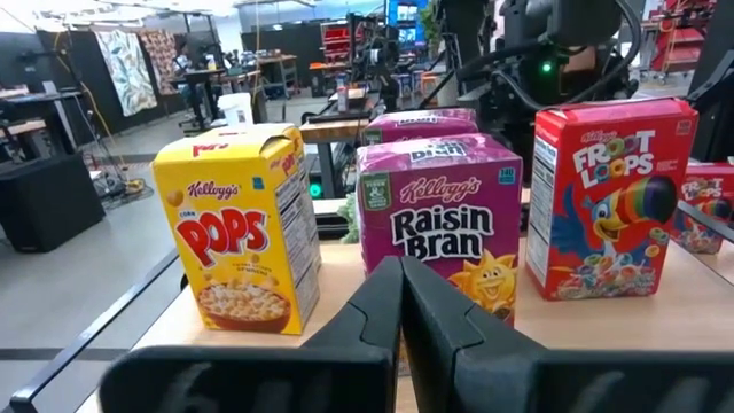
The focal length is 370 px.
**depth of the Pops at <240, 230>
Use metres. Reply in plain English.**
I'd estimate 0.22 m.

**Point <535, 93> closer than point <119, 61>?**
Yes

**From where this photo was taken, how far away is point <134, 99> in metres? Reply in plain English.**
Depth: 4.76 m.

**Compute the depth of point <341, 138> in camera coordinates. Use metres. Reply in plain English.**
I'd estimate 1.65 m.

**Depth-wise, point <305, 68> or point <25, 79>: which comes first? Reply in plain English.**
It looks like point <25, 79> is nearer.

